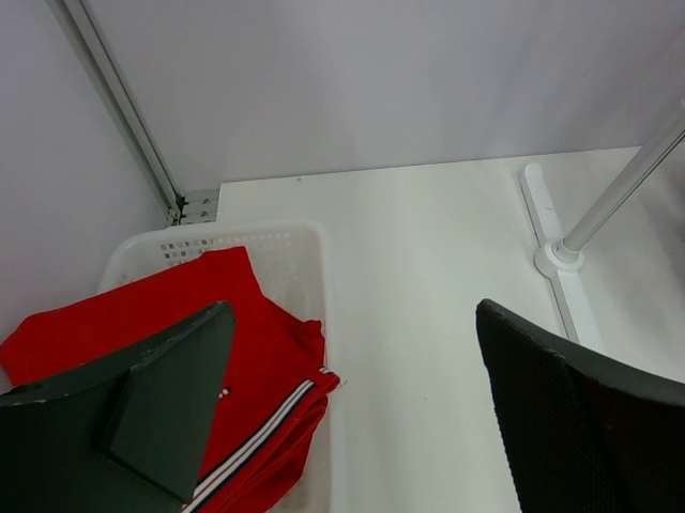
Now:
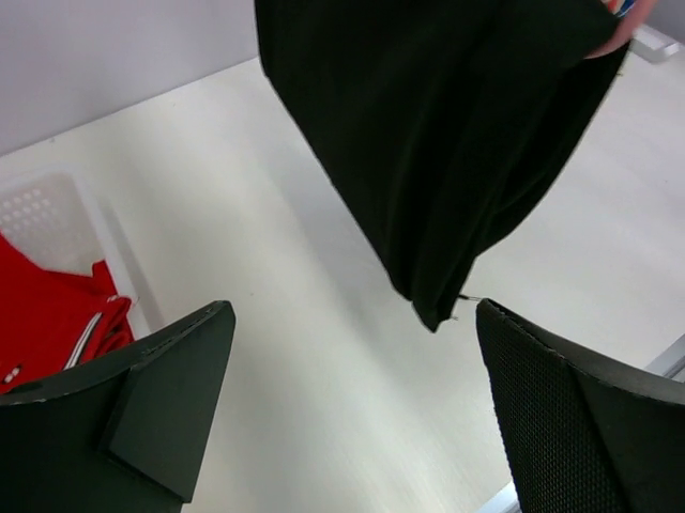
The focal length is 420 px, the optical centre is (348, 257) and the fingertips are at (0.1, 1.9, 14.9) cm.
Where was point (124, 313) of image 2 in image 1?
[330, 390]
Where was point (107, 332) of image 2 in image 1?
[312, 403]
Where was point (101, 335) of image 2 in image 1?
[308, 404]
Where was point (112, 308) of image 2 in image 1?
[324, 381]
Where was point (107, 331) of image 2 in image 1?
[312, 402]
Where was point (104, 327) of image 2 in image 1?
[313, 399]
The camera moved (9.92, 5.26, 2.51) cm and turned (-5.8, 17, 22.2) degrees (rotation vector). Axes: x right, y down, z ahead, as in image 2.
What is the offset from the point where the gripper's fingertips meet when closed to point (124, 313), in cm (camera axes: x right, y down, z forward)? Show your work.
Same point in image 1: (330, 390)
Lens distortion: small
With the camera's turn undone = (330, 390) rotated by (5.8, -17, -22.2) degrees = (251, 371)
Disparity in x = 251 − 124 = 127 px
Pixels from centre = 251 − 348 = -97 px
Depth = (focal length × move right − pixels from centre × move ahead) / disparity = (420 × 9.92 − (-97) × 2.51) / 127 = (4166.4 − (-243.47)) / 127 = 4409.87 / 127 = 34.7 cm
Right of the camera ≈ -18.7 cm
Down from the camera ≈ 4.7 cm
Offset = (right, down, depth) − fingertips = (-18.7, 4.7, 34.7) − (0.1, 1.9, 14.9) = (-18.8, 2.8, 19.8) cm
Would closing now pinch that exact spot? no
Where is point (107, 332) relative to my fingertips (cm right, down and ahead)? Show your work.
Same point in image 1: (312, 403)
Lens distortion: small
With the camera's turn undone = (312, 403) rotated by (5.8, -17, -22.2) degrees = (239, 391)
Disparity in x = 239 − 107 = 132 px
Pixels from centre = 239 − 348 = -109 px
Depth = (focal length × move right − pixels from centre × move ahead) / disparity = (420 × 9.92 − (-109) × 2.51) / 132 = (4166.4 − (-273.59)) / 132 = 4439.99 / 132 = 33.6 cm
Right of the camera ≈ -19.5 cm
Down from the camera ≈ 6.1 cm
Offset = (right, down, depth) − fingertips = (-19.5, 6.1, 33.6) − (0.1, 1.9, 14.9) = (-19.6, 4.2, 18.7) cm
Would closing now pinch that exact spot? no
